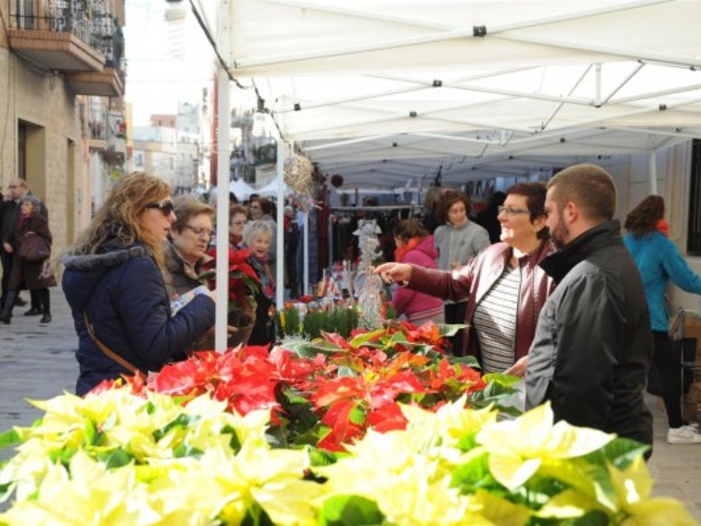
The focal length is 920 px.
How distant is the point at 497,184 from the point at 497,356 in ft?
49.4

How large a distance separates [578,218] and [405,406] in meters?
1.56

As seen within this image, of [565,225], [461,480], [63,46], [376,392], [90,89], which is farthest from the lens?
[90,89]

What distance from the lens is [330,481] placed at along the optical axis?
1.27m

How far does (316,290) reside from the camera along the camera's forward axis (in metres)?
7.95

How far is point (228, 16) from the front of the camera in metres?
3.83

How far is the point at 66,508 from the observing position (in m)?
1.12

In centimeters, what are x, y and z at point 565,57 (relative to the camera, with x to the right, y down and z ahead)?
(93, -89, 399)

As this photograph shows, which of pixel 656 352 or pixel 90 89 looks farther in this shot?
pixel 90 89

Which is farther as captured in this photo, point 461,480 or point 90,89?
point 90,89

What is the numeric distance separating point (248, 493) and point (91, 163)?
4454 cm

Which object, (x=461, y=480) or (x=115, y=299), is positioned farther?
(x=115, y=299)

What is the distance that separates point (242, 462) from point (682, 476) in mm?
5197

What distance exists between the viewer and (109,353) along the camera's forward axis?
3.34 metres

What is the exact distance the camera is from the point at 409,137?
399 inches

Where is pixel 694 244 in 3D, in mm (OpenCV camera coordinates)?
(3458, -182, 9253)

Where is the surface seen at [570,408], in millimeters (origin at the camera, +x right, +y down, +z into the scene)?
(633, 418, 2652)

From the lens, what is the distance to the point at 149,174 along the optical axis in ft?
12.1

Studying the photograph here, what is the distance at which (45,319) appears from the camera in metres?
12.7

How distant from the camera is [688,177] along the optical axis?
30.8 ft

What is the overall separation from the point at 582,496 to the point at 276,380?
108 cm

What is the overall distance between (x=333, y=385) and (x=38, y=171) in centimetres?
1856

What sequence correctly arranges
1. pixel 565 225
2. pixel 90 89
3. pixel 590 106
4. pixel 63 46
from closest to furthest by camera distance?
pixel 565 225, pixel 590 106, pixel 63 46, pixel 90 89
